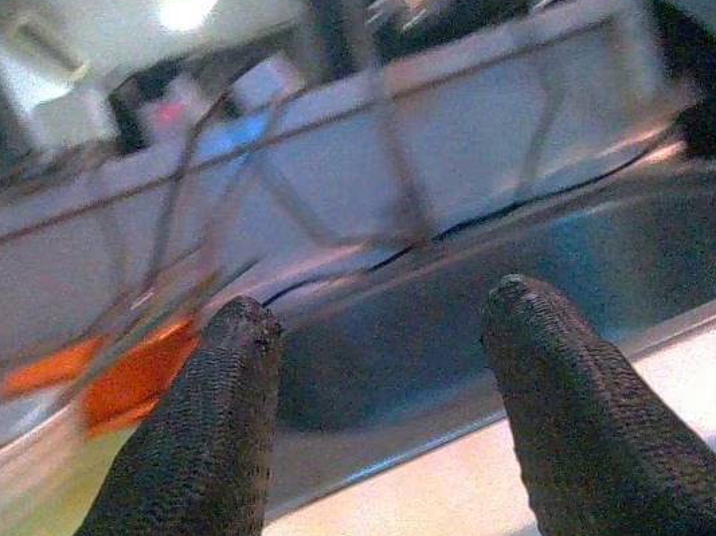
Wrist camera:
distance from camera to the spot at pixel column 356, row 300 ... 24.4 inches
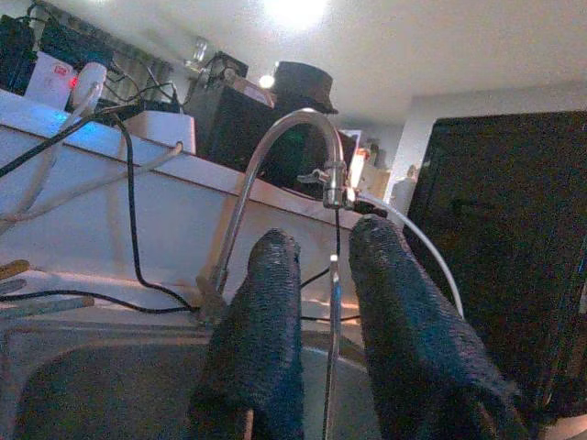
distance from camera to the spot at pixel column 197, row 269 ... 22.1 inches
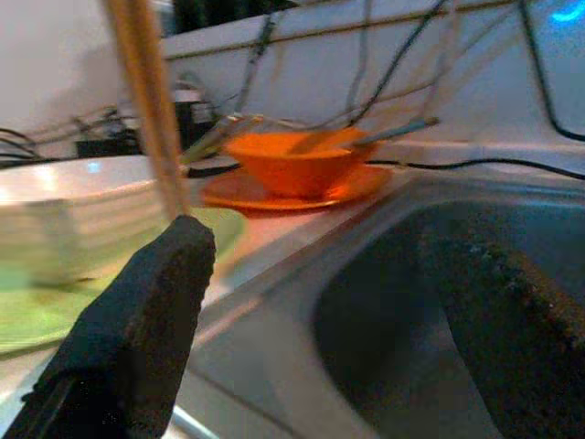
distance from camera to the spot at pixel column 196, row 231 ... 3.5 inches
